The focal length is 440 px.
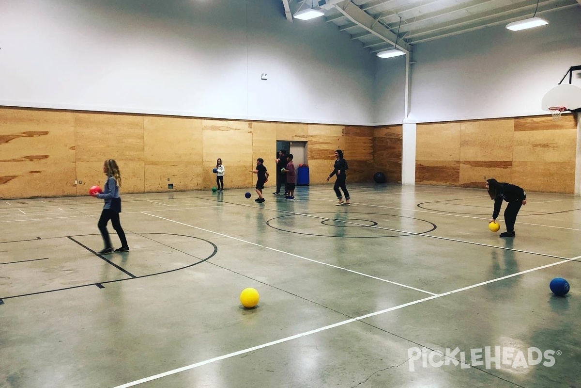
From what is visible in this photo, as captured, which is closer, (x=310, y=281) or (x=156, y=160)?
(x=310, y=281)

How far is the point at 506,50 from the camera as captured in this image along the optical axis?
22.6 m

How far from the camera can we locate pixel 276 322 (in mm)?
4613

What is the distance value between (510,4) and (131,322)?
2267 cm

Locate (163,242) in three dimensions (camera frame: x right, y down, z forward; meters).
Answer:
(-2.56, 0.98, 8.88)

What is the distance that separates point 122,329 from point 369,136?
1060 inches

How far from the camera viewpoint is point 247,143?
24.2 meters

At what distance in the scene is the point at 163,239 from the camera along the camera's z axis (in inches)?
363

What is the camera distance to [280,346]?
4.04m

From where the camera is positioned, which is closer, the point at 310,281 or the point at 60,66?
the point at 310,281

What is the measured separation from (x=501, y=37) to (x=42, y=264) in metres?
23.6

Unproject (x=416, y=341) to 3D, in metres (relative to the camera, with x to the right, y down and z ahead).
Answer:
(1.18, 1.38, 4.12)

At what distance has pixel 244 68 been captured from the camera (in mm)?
23344

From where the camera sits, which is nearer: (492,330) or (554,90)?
(492,330)

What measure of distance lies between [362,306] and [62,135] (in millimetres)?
17664

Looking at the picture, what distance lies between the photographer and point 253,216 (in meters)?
12.6

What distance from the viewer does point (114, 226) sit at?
7.91m

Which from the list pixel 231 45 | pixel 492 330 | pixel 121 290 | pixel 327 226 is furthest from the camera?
pixel 231 45

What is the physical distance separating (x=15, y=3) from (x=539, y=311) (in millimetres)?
20240

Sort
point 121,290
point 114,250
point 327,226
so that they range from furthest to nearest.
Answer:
point 327,226 → point 114,250 → point 121,290

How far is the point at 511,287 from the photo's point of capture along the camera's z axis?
582 cm

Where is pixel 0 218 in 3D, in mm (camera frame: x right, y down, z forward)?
(-8047, 691, 12188)

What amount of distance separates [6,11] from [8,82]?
2703 millimetres
